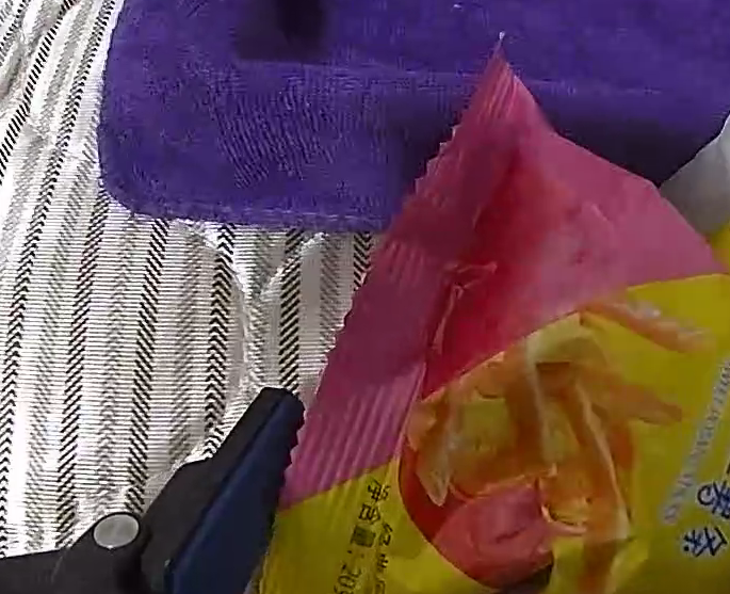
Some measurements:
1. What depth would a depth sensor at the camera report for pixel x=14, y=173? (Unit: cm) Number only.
14.8
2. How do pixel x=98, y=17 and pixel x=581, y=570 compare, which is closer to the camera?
pixel x=581, y=570
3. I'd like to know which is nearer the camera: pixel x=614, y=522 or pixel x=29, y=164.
pixel x=614, y=522
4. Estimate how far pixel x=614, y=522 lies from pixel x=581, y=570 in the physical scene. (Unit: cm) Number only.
0.9
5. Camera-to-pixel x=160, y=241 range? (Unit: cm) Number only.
14.4
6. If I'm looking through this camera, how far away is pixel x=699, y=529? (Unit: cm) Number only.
8.1
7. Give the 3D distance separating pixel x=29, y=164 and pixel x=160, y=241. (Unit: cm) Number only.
4.4
